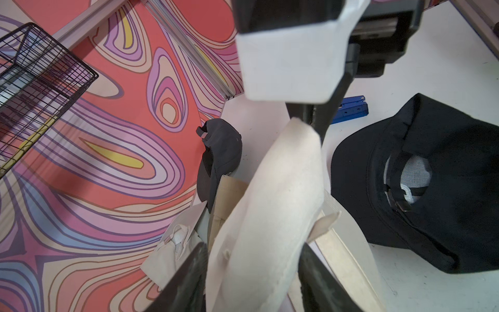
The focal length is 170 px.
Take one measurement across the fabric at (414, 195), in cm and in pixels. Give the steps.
Physical size ≈ 19.9 cm
Edge pixels: (414, 95), (414, 252)
Apparent size = 252 - 95 = 157 px
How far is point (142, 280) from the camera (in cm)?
46.0
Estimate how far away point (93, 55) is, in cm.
45.6
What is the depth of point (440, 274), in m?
0.222
